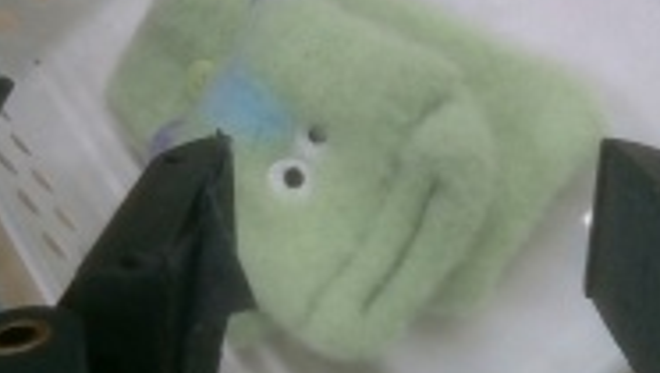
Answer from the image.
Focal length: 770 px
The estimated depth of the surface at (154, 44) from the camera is 20.7 cm.
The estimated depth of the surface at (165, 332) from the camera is 7.1 cm.
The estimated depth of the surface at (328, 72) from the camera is 17.1 cm.
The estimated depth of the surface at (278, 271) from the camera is 17.0 cm.
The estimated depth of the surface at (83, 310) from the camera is 7.0 cm.
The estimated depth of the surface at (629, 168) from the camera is 9.2 cm.
